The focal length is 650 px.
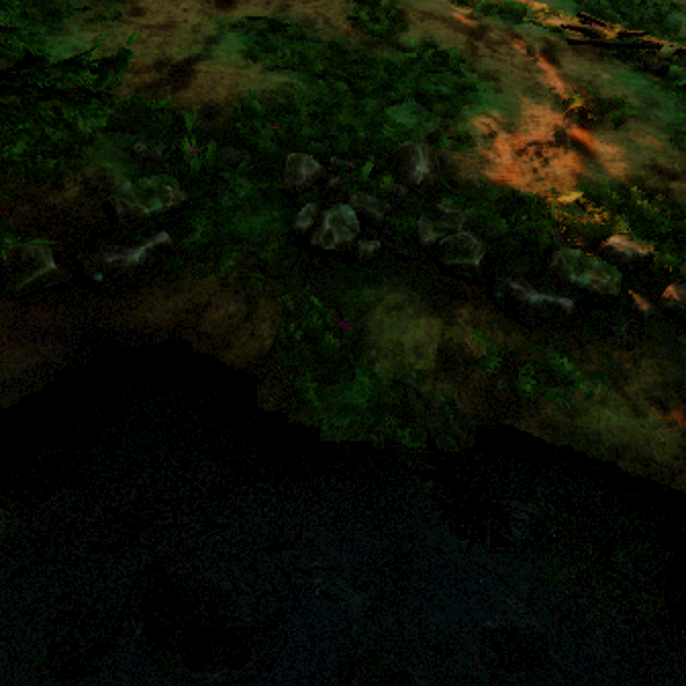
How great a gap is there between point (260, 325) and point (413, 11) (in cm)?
636

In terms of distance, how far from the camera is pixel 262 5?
7949 mm

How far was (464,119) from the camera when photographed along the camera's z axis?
6637 millimetres

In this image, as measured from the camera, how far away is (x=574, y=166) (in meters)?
6.29

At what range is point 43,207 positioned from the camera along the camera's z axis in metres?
4.52

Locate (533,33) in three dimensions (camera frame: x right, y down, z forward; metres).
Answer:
(2.75, -4.44, 8.73)

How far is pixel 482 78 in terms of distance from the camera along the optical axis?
7.38 m

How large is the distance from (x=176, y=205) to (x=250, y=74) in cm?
252

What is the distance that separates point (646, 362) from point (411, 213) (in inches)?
80.8

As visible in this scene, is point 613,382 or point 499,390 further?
point 613,382

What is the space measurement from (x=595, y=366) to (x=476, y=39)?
5432mm

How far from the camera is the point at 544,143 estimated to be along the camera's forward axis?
21.5 feet

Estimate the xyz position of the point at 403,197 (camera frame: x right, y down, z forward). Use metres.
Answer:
(0.49, -1.18, 5.08)

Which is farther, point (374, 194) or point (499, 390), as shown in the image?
point (374, 194)

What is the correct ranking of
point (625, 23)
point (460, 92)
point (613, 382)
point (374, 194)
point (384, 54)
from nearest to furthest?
point (613, 382)
point (374, 194)
point (460, 92)
point (384, 54)
point (625, 23)

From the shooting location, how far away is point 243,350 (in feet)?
14.2

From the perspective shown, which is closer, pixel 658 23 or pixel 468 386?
pixel 468 386

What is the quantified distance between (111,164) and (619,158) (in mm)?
4929

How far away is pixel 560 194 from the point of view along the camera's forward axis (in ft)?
19.3

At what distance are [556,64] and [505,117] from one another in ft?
5.88

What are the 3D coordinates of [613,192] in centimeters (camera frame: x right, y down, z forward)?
(251, -140, 583)

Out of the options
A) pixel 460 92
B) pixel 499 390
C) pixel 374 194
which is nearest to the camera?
pixel 499 390

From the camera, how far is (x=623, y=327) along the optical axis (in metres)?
4.87
